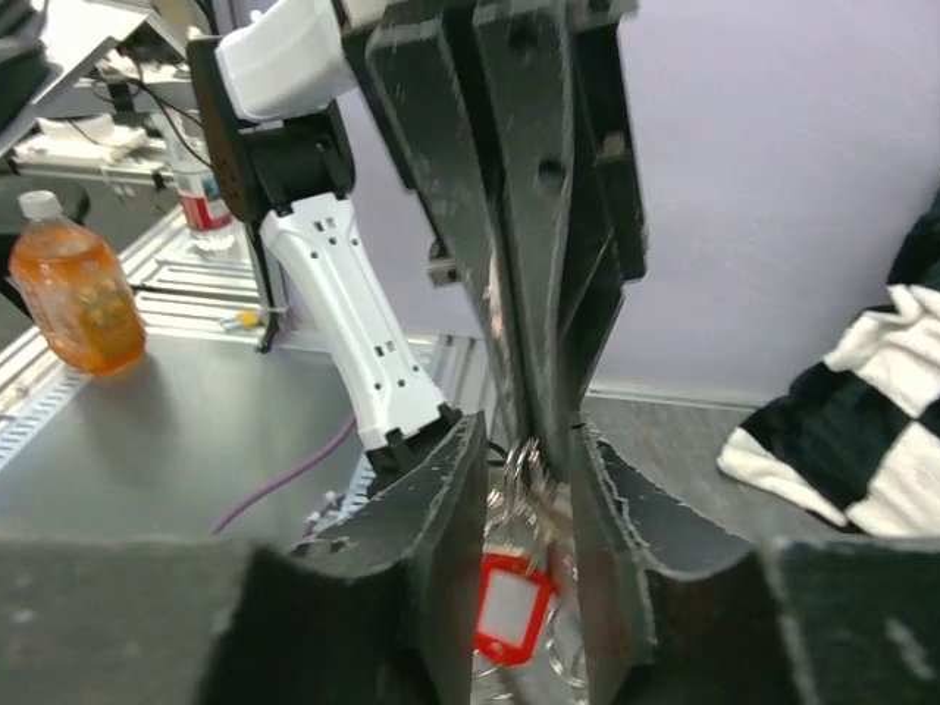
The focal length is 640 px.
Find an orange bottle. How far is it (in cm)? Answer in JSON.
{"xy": [63, 263], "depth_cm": 64.2}
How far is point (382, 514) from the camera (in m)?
0.09
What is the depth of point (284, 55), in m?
0.37
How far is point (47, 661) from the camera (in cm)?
3.0
